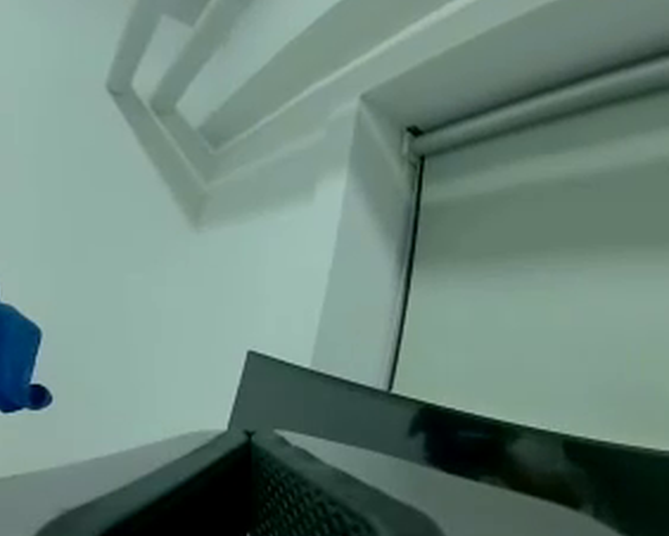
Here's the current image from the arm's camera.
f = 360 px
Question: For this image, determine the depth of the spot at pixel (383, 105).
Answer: 80.9cm.

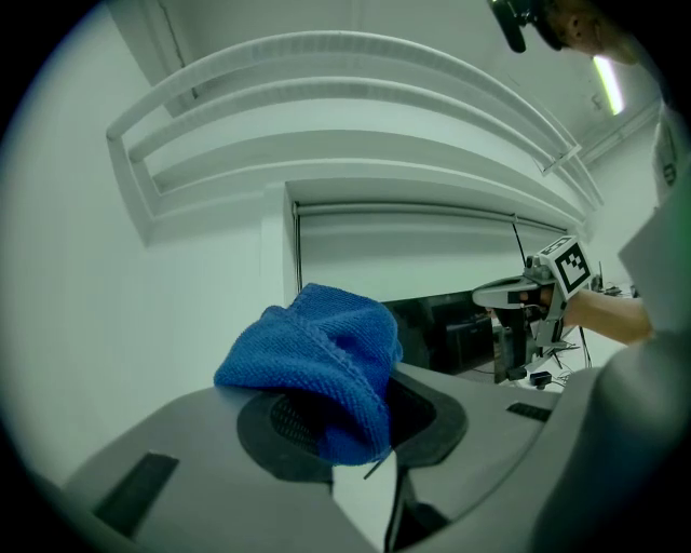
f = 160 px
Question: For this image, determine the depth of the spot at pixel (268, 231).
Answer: 61.3cm.

